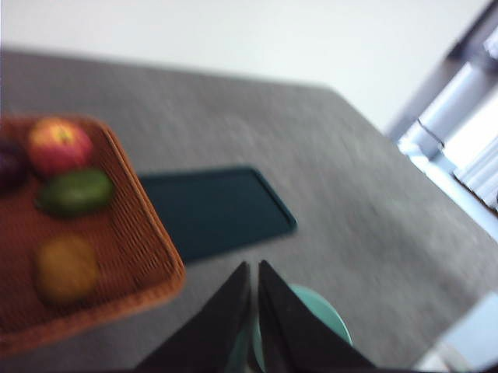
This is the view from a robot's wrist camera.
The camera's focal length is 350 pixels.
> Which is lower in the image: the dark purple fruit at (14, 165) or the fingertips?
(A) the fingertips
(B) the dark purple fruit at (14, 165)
(A)
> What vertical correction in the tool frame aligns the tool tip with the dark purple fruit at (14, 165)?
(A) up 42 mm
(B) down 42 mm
(B)
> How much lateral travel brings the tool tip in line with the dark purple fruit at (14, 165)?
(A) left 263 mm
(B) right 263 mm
(A)
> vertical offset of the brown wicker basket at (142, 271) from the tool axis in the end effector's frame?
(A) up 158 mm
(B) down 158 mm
(B)
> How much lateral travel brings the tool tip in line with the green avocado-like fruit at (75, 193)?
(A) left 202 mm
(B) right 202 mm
(A)
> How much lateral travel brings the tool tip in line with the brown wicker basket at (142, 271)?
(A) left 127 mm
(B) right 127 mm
(A)
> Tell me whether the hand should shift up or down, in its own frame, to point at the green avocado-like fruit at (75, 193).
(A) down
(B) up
(A)
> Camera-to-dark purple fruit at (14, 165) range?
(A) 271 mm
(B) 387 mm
(B)
